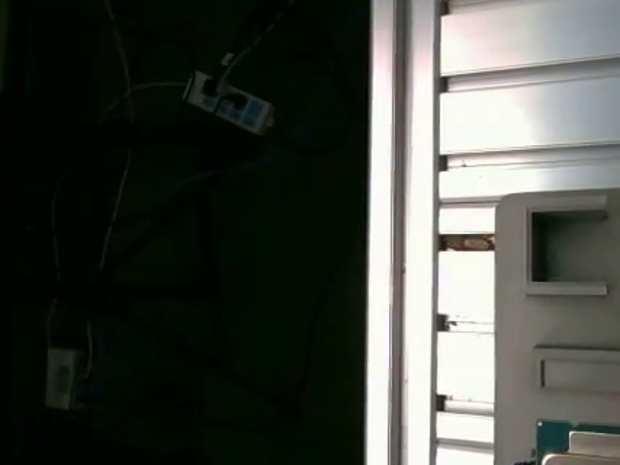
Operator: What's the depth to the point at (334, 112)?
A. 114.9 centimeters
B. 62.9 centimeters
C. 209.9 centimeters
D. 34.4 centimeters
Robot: A. 114.9 centimeters
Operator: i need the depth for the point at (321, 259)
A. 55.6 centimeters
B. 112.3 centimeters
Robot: B. 112.3 centimeters
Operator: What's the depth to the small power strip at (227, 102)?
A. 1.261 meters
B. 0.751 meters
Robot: A. 1.261 meters
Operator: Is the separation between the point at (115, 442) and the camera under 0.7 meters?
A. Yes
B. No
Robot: B. No
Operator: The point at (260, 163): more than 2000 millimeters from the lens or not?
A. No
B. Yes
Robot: A. No
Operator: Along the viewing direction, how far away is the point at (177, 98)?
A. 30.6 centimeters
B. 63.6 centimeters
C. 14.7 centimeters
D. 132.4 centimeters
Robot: D. 132.4 centimeters
